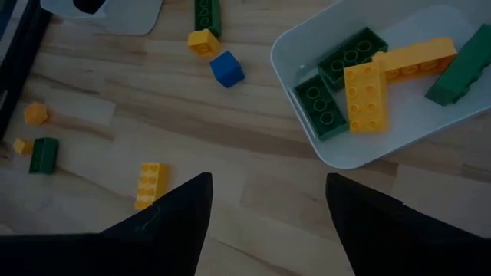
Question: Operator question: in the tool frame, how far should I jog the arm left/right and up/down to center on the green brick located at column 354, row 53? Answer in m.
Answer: right by 0.101, then up by 0.049

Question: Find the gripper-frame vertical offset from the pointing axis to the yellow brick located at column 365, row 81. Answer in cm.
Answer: up by 2.6

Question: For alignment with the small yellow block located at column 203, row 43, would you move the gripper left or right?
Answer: left

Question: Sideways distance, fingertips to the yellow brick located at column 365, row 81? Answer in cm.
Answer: right by 9.7

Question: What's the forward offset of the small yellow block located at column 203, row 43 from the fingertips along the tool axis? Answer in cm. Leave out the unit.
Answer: 26.1

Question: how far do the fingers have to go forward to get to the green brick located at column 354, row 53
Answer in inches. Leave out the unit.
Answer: 7.0

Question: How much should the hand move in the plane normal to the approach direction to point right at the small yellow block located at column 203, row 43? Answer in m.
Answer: left by 0.070, then up by 0.060

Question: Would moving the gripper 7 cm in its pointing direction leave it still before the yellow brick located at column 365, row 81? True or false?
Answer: True

